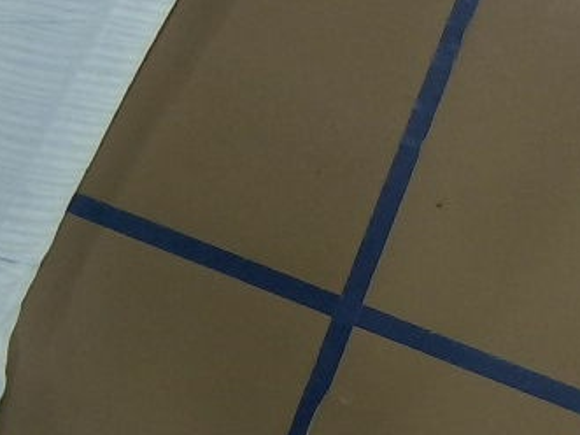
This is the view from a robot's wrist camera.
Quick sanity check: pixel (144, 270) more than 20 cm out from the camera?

Yes

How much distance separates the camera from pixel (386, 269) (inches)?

13.9 in

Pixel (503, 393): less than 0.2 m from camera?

No

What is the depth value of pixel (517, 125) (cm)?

34.8 cm

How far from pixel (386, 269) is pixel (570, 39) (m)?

0.129 m

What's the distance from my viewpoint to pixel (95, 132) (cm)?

35.5 cm

